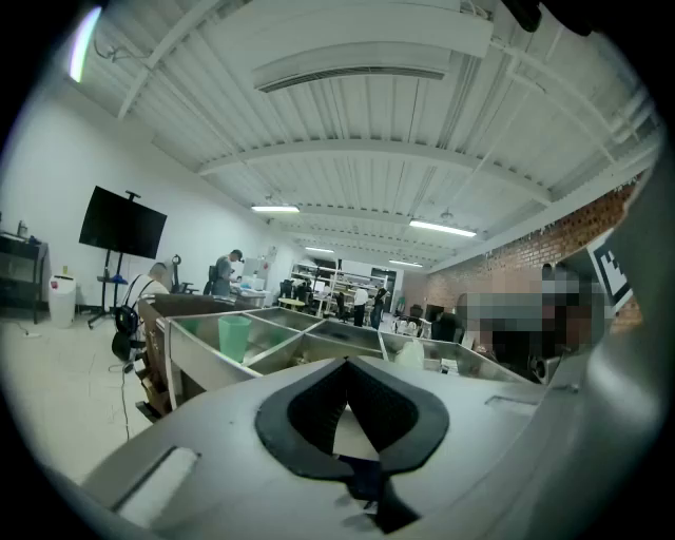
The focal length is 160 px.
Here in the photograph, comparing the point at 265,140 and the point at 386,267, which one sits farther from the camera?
the point at 386,267

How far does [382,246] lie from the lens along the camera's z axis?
4.404 meters

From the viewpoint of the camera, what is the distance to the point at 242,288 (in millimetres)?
3155

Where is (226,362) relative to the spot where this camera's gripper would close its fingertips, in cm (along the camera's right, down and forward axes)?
(-16.1, 7.1, 6.0)

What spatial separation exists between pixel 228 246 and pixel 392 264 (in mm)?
4317

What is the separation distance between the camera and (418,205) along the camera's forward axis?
99.69 inches

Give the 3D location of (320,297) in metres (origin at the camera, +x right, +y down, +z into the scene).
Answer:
(-0.590, 0.822, 4.688)

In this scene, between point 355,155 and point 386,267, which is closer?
point 355,155

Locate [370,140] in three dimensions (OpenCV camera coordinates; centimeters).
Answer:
(34.7, -146.4, 148.0)

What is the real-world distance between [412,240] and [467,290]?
1878mm

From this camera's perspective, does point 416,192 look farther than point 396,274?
No

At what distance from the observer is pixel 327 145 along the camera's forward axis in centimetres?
158.5

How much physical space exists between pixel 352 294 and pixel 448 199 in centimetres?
338.7

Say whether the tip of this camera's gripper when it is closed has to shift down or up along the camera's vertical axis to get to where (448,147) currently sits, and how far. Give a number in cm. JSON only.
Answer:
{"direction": "up", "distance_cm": 139.5}

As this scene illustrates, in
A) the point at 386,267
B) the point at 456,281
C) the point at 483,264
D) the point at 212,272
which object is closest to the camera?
the point at 212,272

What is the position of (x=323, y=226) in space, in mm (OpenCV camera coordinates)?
(-463, -1246, 4344)

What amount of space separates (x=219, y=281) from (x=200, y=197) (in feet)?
5.826

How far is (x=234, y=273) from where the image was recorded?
3.521 metres

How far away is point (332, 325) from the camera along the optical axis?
58.5 centimetres

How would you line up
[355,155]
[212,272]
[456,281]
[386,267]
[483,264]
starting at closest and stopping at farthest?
[355,155], [212,272], [483,264], [456,281], [386,267]

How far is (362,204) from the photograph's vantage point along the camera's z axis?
2.960 meters

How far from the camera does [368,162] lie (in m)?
1.866

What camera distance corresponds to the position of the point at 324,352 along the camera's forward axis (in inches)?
14.14

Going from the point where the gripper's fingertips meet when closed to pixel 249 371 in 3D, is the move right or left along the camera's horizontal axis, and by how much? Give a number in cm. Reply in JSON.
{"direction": "left", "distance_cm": 12.2}

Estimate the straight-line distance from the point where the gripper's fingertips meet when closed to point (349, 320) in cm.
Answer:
473.3

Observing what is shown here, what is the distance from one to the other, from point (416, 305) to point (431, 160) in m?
3.977

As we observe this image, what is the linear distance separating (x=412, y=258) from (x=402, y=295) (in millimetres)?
1133
